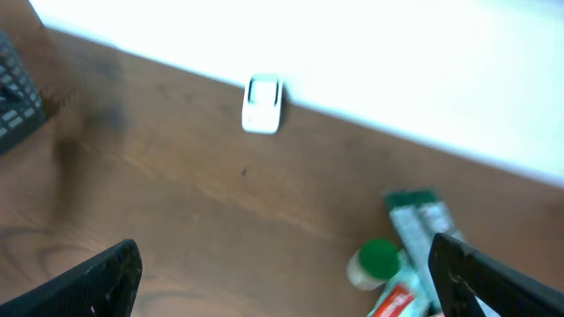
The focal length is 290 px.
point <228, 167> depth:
64.3 centimeters
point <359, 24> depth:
58.0 centimeters
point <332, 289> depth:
50.4 centimeters
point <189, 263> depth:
51.4 centimeters
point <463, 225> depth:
59.6 centimeters
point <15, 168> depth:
60.5 centimeters
